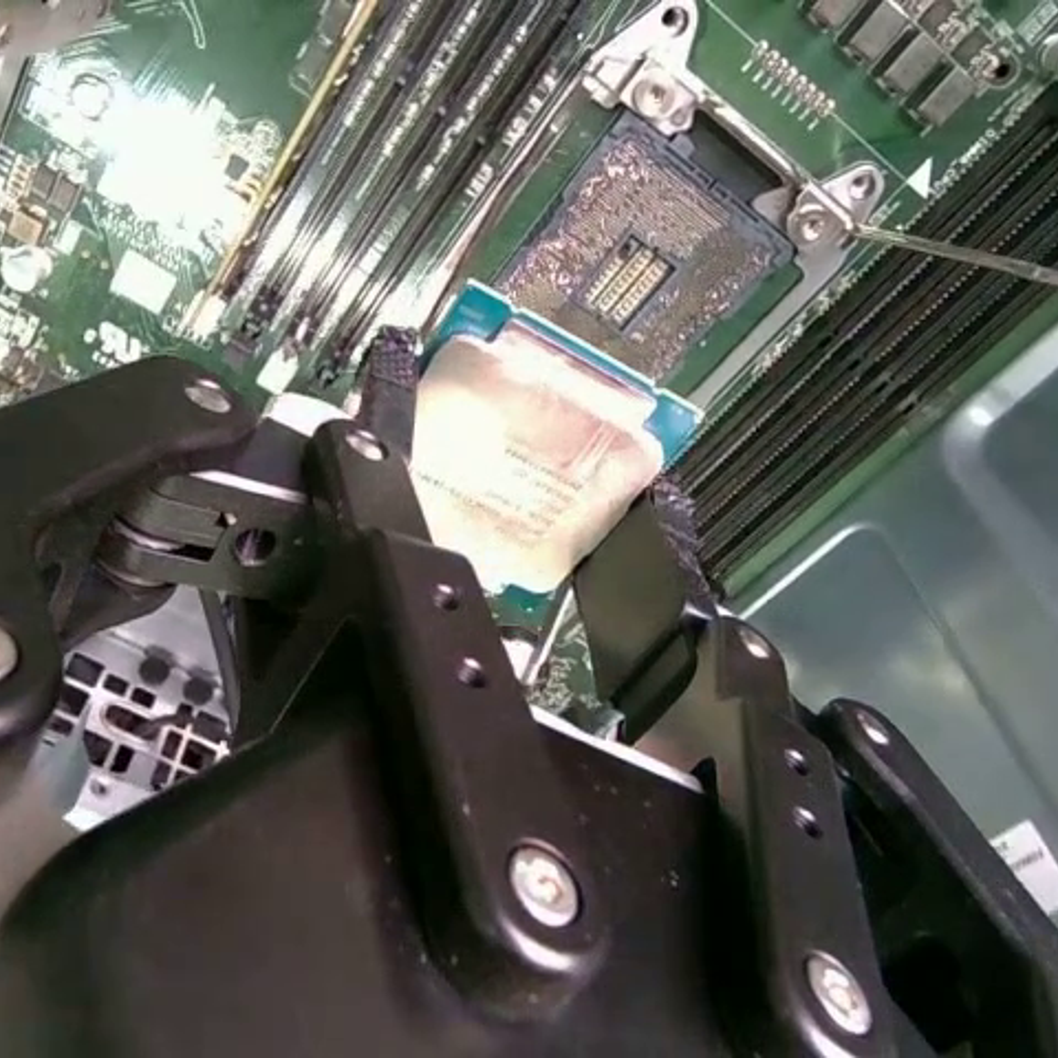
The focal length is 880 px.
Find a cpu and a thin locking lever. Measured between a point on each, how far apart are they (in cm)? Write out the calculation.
Cpu: pixel (549, 472), depth: about 14.4 cm
Thin locking lever: pixel (1001, 263), depth: about 15.4 cm
Gap across the image: about 9.1 cm
Depth gap = 15.4 - 14.4 = 1.0 cm
Distance = sqrt(gap across the image^2 + depth gap^2) = sqrt(9.1^2 + 1.0^2) = 9.2 cm
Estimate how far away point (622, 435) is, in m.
0.142
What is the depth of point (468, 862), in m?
0.060
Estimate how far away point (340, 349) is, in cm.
21.7
